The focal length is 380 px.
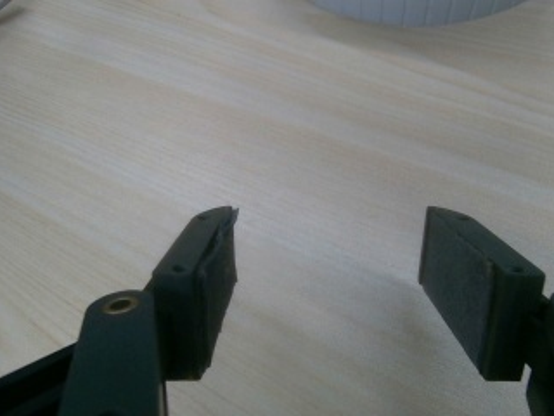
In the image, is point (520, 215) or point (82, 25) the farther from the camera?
point (82, 25)

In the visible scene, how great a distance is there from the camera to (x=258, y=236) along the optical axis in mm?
143

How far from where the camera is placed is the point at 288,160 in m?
0.155

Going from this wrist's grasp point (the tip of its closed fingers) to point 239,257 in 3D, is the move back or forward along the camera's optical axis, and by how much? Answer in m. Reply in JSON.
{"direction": "forward", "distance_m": 0.029}

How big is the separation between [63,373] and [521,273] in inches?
3.18

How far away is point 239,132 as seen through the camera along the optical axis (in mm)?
166

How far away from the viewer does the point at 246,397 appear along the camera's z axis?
120 millimetres

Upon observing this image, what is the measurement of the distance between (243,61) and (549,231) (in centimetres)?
14.8

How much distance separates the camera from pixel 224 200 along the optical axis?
15.3cm

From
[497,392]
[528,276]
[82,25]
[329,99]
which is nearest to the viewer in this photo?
[528,276]

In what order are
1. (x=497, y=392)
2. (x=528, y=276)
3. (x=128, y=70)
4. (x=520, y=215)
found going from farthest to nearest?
1. (x=128, y=70)
2. (x=520, y=215)
3. (x=497, y=392)
4. (x=528, y=276)

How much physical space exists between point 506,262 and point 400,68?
0.120 m

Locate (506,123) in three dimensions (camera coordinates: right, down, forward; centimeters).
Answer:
(9.0, -3.3, 14.3)

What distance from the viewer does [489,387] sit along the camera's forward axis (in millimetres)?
107

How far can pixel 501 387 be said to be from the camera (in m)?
0.104

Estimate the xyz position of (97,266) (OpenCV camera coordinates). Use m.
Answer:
(-0.071, 0.023, 0.151)

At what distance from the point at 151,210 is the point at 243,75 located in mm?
77

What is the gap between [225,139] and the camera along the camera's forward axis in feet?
0.544

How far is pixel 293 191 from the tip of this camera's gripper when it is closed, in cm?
3.9

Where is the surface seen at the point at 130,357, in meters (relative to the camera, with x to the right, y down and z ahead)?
(-0.020, 0.021, 0.052)

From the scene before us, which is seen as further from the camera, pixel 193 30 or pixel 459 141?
pixel 193 30

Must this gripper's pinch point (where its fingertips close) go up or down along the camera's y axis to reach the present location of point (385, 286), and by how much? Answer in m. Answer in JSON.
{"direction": "down", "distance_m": 0.020}

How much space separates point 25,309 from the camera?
0.149 m

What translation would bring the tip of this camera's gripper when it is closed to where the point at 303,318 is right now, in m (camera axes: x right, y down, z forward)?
(-0.005, 0.031, 0.015)

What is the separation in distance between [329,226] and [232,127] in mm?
65

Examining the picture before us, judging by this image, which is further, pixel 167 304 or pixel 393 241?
pixel 393 241
